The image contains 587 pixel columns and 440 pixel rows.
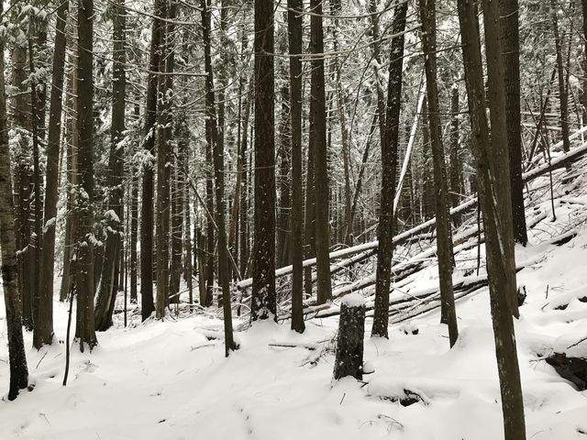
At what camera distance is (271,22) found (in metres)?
5.40

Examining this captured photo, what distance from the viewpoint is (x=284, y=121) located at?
16.1 meters

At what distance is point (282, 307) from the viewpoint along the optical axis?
10.4 m

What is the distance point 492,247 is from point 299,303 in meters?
4.83

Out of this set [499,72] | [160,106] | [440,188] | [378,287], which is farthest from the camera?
[160,106]

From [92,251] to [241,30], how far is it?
618 centimetres

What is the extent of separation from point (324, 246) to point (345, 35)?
8.18 metres

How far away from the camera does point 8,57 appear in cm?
1402

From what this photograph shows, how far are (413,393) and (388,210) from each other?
2.60m

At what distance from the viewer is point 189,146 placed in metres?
15.4

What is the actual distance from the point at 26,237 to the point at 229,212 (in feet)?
51.2

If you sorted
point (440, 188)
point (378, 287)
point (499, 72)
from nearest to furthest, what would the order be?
point (499, 72)
point (440, 188)
point (378, 287)

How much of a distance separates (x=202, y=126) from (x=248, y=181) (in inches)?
115

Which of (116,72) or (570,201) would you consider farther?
(116,72)

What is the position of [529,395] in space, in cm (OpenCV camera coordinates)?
(202, 150, 405)

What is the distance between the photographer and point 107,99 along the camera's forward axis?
14289mm

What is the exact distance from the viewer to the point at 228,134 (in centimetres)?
2031

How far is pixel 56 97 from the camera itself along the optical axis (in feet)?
30.7

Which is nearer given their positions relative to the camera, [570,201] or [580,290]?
[580,290]

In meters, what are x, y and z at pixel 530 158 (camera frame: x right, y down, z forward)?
(5.88, -1.54, 11.75)

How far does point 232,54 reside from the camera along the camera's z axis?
26.3 feet

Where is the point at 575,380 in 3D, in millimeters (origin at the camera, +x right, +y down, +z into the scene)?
(2506, 1430, 4207)

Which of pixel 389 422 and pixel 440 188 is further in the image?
pixel 440 188
